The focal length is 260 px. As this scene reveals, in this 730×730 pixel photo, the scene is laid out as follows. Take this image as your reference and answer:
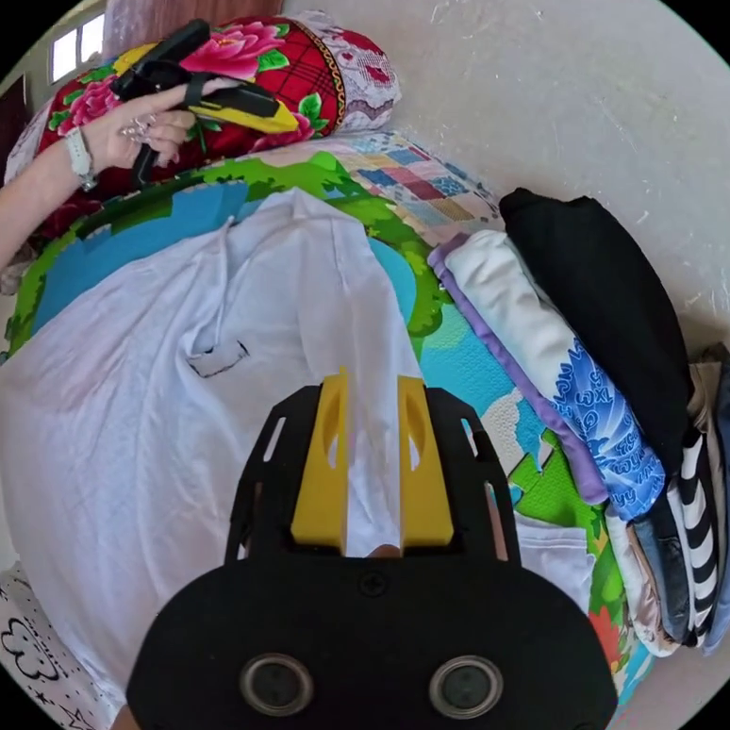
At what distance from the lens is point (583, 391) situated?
0.194m

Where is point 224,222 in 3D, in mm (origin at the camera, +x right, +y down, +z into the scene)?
(-197, -202, 316)

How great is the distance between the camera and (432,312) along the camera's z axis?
1.009ft

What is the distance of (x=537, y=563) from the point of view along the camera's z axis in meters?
0.187

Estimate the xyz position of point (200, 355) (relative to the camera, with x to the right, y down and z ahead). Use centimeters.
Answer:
(-14.6, -1.0, 21.0)

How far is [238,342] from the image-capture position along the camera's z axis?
222 mm

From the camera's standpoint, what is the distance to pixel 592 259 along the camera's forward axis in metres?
0.207

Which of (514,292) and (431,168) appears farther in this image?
(431,168)

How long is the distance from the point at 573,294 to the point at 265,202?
412mm

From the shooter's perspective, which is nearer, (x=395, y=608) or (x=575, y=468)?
(x=395, y=608)

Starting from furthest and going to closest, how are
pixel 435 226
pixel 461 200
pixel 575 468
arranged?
pixel 461 200
pixel 435 226
pixel 575 468

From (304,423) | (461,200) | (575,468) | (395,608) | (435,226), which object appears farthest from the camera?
(461,200)

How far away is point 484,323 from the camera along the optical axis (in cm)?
28.7

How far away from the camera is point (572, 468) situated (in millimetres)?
235

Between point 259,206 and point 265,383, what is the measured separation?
0.958 feet

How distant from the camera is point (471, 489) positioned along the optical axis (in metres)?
0.066

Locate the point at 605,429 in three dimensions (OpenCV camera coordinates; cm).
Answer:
(22.2, 5.7, 18.0)

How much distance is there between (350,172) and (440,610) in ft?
1.954

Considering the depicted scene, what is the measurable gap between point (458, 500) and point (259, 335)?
8.35 inches

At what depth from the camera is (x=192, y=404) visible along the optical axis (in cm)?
18.5

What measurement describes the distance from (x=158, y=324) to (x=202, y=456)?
5.34 inches

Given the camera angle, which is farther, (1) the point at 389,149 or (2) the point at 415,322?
(1) the point at 389,149

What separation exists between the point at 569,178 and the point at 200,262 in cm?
62.0
